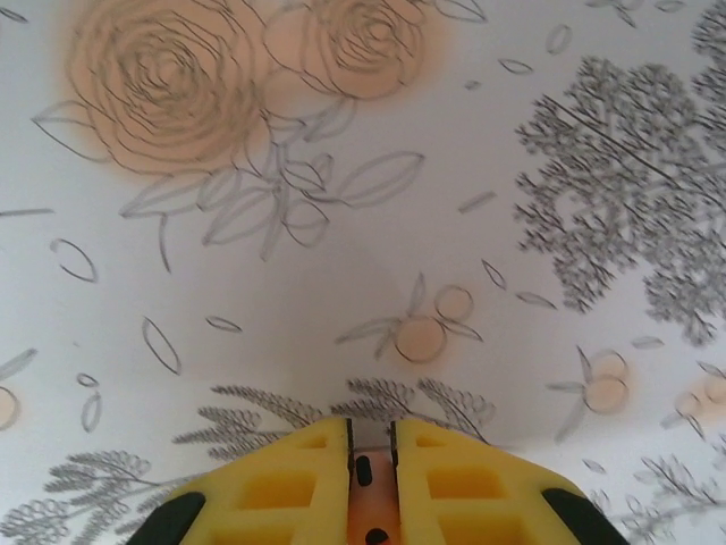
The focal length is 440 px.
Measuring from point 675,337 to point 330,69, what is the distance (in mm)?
104

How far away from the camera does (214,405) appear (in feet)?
0.311

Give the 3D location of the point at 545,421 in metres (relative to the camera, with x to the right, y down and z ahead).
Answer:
(0.042, 0.035, 0.104)

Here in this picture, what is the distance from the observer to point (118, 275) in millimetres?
92

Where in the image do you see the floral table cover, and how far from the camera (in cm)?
(342,227), 9.7 cm

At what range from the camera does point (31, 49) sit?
0.289 feet

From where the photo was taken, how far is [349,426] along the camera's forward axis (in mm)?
86

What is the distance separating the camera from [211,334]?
0.094 meters

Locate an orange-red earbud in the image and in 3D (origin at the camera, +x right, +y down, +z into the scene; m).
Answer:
(369,505), at (0.001, 0.047, 0.088)

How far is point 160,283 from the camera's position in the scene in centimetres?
9.3

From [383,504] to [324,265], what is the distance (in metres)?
0.051

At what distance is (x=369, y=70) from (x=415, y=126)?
0.051ft

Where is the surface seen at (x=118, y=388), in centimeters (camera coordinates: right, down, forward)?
(-5.2, 2.5, 9.2)

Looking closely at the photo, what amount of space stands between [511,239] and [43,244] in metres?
0.100

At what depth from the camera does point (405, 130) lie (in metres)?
0.098

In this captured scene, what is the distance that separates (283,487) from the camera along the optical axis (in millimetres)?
71
